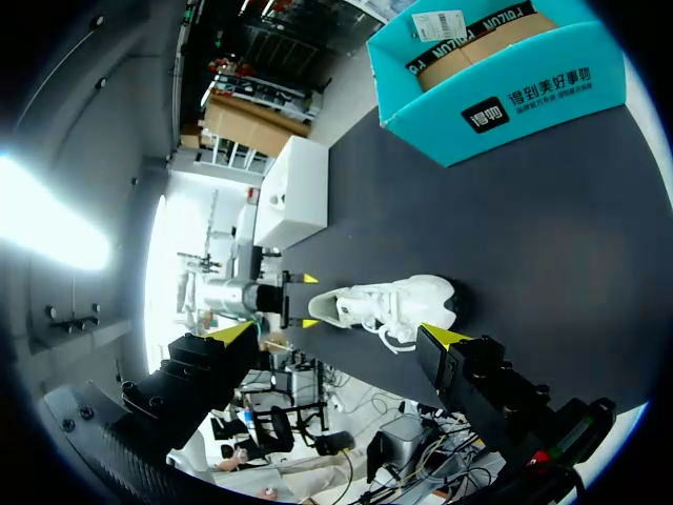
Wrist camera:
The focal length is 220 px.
<question>How far back from the lens is pixel <212, 80> in inches?</question>
<answer>88.6 inches</answer>
<question>Camera-to-pixel <151, 259> range in inches?</question>
<answer>135.7 inches</answer>
<question>How far do you reckon pixel <484, 276> is from pixel <212, 80> in inches?</question>
<answer>151.2 inches</answer>
